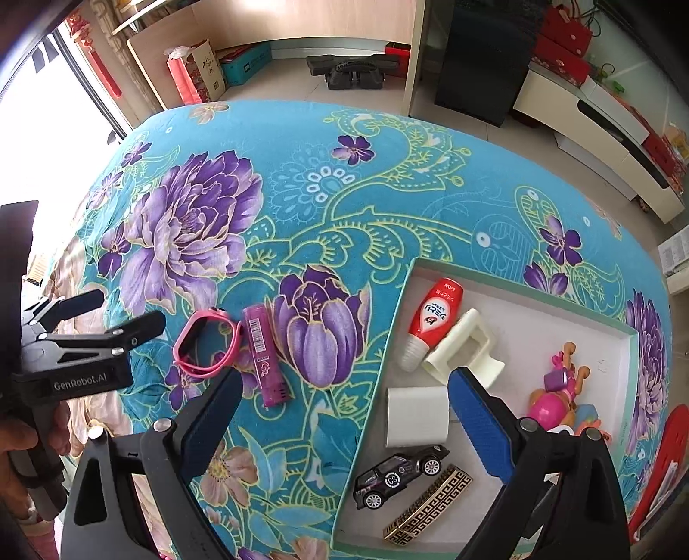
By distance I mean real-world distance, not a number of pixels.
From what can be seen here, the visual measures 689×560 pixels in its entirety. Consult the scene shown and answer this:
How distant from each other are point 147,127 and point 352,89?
95.9 cm

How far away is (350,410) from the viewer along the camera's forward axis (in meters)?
0.183

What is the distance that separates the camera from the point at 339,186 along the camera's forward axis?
23.4 cm

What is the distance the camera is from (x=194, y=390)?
0.613ft

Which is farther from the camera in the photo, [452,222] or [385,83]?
[385,83]

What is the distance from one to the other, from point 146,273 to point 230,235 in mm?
107

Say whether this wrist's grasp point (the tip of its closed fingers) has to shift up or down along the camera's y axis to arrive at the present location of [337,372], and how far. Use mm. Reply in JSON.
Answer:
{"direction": "down", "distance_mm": 21}

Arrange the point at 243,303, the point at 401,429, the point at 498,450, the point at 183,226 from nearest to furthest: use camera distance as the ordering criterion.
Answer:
the point at 498,450, the point at 401,429, the point at 243,303, the point at 183,226

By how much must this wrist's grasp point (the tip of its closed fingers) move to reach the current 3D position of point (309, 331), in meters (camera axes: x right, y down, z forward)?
(-0.027, -0.009, 0.074)

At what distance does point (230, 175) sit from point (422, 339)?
253mm

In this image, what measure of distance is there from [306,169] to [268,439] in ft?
0.808

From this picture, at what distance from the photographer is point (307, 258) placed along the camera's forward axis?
0.220m

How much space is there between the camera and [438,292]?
0.186 metres

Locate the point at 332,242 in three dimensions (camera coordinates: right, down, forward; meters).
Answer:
(-0.010, -0.046, 0.221)

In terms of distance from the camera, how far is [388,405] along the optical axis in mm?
160

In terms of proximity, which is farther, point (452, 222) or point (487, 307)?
point (452, 222)

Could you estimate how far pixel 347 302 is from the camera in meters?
0.209

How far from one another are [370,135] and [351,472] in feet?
1.010

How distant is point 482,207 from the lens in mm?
221

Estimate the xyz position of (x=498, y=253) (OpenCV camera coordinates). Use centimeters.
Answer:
(14.2, -4.0, 21.0)

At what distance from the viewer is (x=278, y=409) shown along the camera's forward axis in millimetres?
185

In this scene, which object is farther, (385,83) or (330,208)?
(385,83)

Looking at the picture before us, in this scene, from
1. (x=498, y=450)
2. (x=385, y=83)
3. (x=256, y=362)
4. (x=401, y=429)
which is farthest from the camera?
(x=385, y=83)

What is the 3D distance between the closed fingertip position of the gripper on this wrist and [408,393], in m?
0.057

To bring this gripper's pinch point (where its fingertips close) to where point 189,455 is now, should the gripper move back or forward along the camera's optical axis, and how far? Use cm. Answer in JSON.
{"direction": "back", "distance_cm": 6.9}

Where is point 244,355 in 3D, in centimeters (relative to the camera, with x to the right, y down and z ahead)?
(-8.0, 4.7, 19.9)

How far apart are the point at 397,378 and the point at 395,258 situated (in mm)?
96
